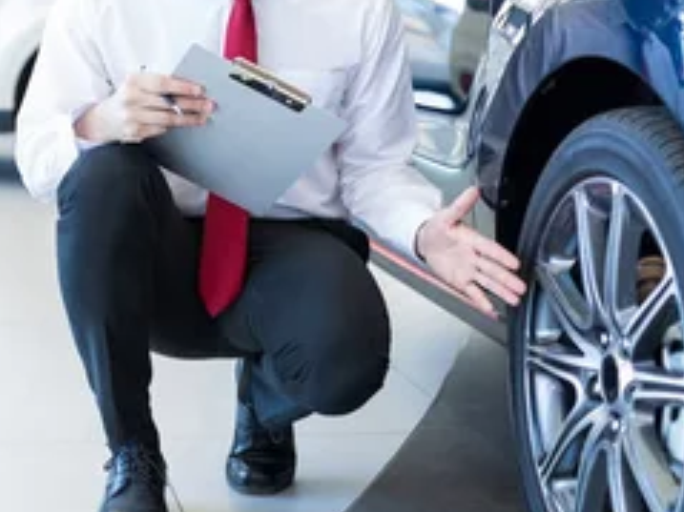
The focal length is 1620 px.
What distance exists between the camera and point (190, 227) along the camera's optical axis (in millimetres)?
2520

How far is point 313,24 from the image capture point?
250 cm

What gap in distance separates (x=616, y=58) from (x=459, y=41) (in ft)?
2.24

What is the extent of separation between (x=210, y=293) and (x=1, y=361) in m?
1.24

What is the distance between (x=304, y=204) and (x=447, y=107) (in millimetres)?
282

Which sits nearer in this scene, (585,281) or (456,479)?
(585,281)

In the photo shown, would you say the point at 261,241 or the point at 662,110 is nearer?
the point at 662,110

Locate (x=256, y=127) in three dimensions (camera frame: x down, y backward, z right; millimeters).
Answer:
(-179, -2241, -119)

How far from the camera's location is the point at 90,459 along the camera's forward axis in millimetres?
2866

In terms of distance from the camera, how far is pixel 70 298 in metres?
2.38

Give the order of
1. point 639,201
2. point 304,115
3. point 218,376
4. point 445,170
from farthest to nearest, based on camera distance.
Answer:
point 218,376
point 445,170
point 304,115
point 639,201

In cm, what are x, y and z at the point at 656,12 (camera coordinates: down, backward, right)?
(-27, -183, 35)

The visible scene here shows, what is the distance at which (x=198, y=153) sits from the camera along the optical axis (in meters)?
2.31

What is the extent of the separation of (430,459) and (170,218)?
2.53ft

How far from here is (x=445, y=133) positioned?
8.71 feet

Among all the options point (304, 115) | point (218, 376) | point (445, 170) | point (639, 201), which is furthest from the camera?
point (218, 376)

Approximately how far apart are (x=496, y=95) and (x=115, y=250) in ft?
1.91

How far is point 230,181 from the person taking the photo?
2351mm

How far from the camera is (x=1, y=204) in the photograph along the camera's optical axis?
6057 millimetres

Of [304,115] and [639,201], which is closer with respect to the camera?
[639,201]

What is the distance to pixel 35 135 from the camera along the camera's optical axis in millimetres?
2396

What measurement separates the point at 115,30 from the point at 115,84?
9cm

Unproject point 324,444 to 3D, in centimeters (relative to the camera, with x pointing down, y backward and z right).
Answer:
(34, -300, -3)
